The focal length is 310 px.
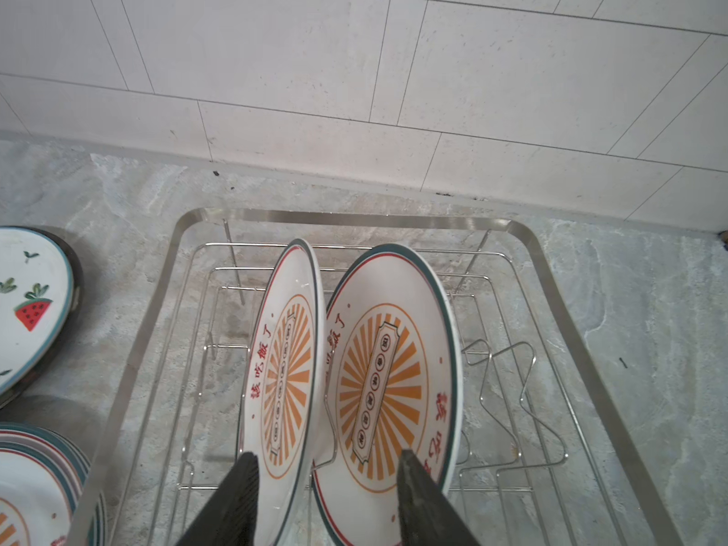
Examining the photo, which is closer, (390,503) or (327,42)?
(390,503)

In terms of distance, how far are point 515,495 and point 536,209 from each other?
1.231 feet

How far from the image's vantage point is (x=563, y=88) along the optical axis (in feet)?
1.31

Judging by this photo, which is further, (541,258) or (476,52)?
(476,52)

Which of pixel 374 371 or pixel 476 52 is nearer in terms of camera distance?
pixel 374 371

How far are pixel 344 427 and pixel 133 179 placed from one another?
0.43 m

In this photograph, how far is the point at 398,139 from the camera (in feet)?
1.47

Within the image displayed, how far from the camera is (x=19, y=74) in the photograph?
1.235ft

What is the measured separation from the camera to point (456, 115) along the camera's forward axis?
0.42 meters

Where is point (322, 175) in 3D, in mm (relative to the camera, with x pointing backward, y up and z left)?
(-486, 141, 71)

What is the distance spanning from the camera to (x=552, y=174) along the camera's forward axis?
0.48 metres

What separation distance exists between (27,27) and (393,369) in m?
0.57

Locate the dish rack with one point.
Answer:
(348,216)

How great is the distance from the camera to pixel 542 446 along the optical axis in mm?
303

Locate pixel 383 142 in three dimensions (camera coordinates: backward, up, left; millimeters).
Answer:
(-450, 169, -22)

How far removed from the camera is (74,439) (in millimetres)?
227

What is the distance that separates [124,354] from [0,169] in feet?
1.19

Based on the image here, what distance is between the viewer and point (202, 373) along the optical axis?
27.4cm
